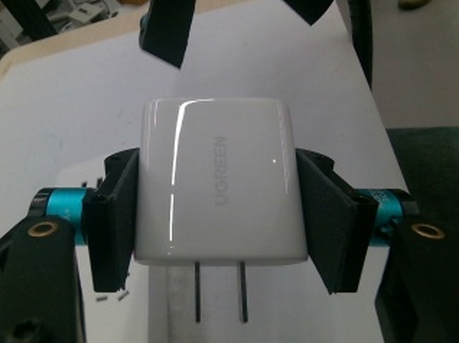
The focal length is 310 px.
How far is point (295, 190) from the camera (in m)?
0.08
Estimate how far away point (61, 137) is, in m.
0.35
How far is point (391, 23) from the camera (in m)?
1.28
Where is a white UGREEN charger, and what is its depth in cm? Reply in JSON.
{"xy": [220, 209], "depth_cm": 7.8}
